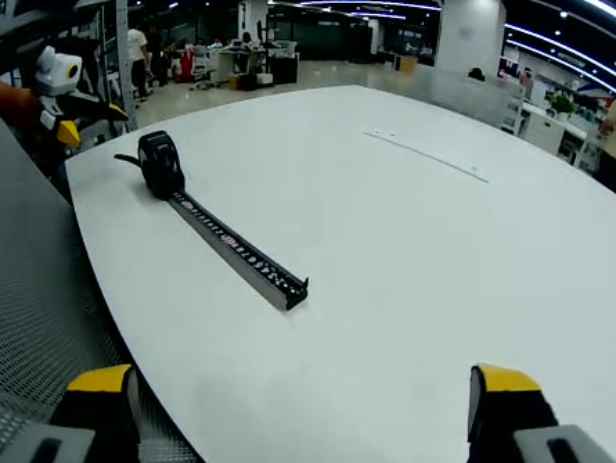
point [544, 169] distance to camera: 23.7 inches
camera range gap point [468, 173] over point [553, 239]: 6.0 inches
distance from camera to point [350, 327]: 9.1 inches
point [428, 304] depth estimate: 9.9 inches
